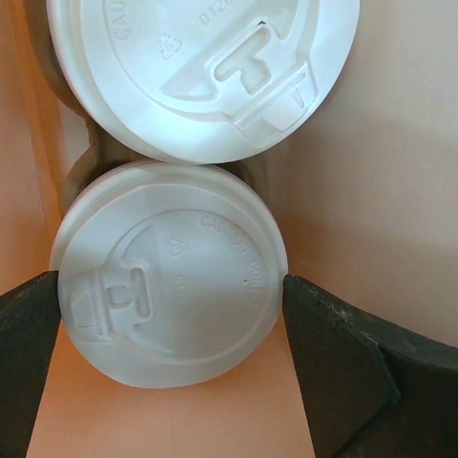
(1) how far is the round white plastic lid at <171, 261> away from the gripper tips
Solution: 0.3 inches
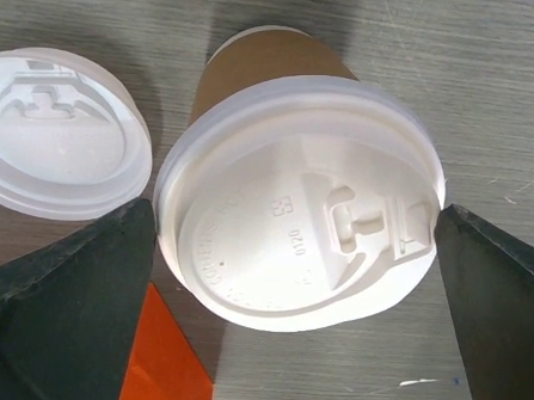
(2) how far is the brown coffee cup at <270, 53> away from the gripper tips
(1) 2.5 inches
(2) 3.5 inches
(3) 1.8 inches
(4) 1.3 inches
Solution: (1)
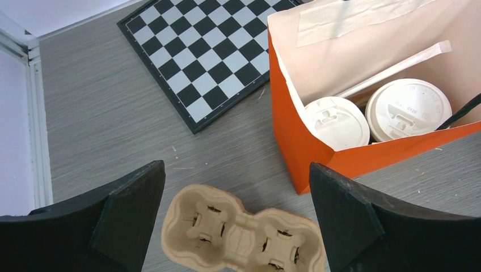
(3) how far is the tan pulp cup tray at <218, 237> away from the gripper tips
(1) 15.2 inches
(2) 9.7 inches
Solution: (2)
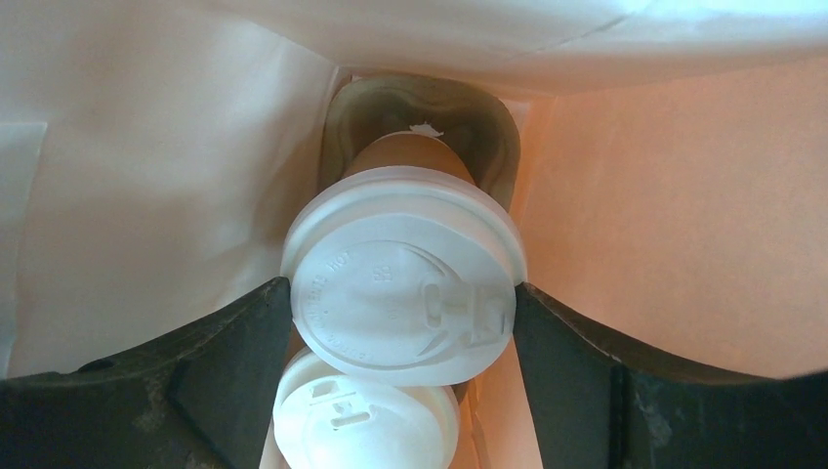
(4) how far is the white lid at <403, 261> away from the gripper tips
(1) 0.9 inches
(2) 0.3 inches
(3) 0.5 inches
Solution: (1)
